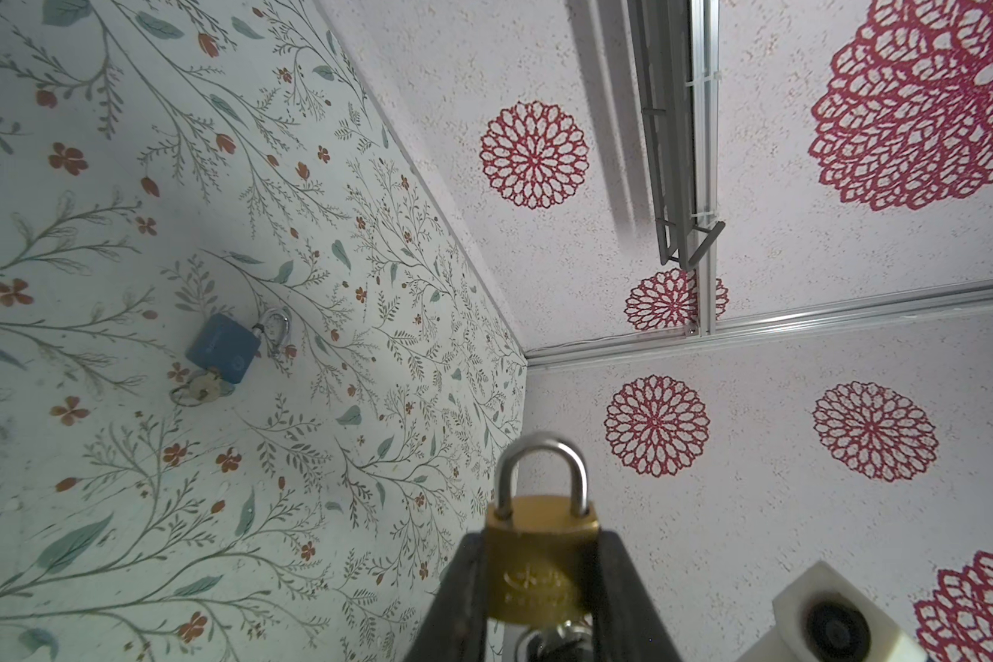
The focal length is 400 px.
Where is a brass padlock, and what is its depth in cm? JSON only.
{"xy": [540, 531], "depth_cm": 8.1}
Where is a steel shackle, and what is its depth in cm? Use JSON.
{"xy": [504, 511], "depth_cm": 8.6}
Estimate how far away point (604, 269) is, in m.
0.788
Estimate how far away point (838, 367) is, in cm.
74.8
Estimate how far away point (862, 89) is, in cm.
50.1
